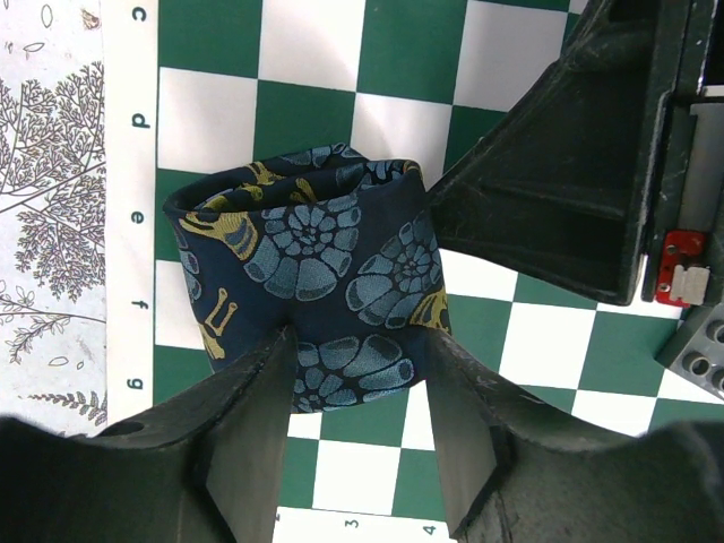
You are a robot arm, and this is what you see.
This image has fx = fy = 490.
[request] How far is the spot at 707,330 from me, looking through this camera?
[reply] 7.7 inches from the camera.
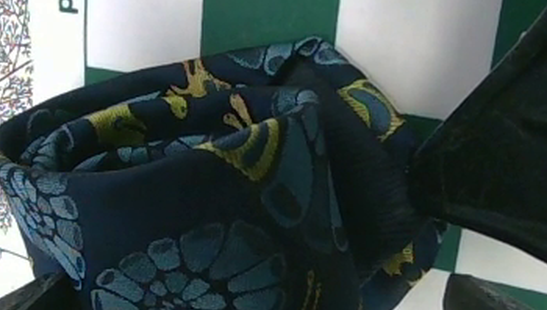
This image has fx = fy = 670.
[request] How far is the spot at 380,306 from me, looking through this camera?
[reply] 6.2 inches from the camera.
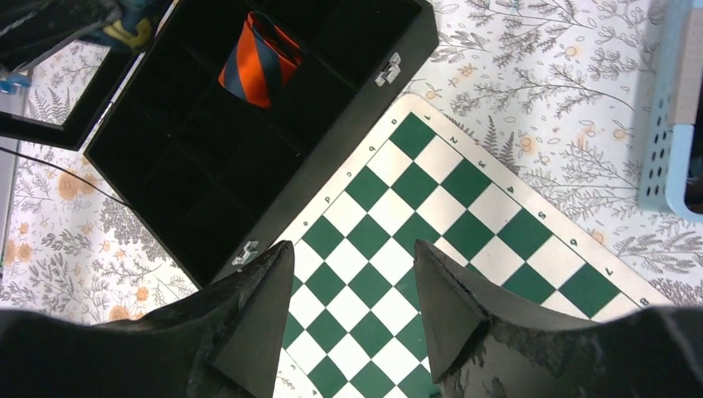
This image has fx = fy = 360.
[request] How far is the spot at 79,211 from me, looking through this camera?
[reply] 20.8 inches from the camera.
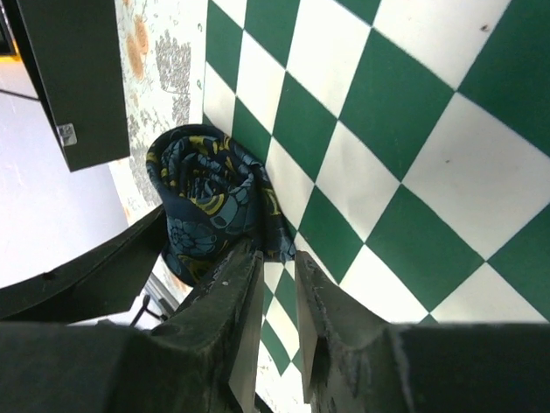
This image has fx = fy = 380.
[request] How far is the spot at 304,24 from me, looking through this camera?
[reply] 5.9 inches from the camera.
